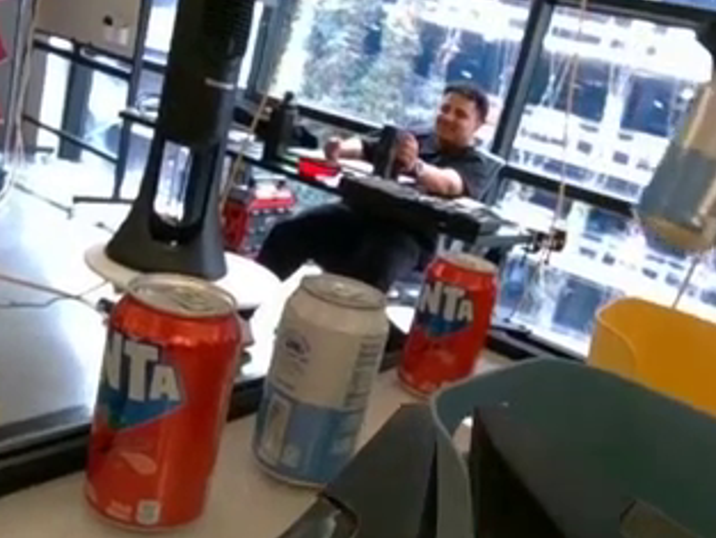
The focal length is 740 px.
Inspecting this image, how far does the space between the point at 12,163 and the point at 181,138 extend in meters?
3.500

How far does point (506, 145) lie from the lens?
3.518 m

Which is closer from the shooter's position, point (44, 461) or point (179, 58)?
point (44, 461)

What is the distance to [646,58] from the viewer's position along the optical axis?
320.1 cm

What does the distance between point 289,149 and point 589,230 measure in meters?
1.414

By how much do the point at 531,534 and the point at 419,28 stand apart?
12.547 feet

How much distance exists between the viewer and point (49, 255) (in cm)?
364.5

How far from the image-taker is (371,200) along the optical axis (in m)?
2.318

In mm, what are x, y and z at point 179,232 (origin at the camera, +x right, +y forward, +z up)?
(-375, 1570, 75)

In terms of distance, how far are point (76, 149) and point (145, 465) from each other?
4.496 metres

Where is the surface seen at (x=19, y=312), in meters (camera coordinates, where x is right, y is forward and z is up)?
(-1.334, 2.923, -0.174)

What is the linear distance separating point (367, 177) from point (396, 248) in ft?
0.868

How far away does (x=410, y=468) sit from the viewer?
8.1 cm

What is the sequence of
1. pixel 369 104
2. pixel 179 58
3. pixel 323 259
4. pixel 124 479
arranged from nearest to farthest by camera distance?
1. pixel 124 479
2. pixel 179 58
3. pixel 323 259
4. pixel 369 104

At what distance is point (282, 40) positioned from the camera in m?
4.089

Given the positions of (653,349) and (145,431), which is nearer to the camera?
(145,431)

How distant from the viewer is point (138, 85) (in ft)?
13.674

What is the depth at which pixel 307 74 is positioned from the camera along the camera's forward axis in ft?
13.142

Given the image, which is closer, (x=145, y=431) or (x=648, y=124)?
(x=145, y=431)

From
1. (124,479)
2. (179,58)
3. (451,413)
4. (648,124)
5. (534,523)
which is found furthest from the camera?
(648,124)

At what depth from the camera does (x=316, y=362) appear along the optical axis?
0.432 m

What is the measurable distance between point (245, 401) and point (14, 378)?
84.57 inches

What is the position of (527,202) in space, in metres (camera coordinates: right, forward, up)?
(0.793, 3.481, 0.307)
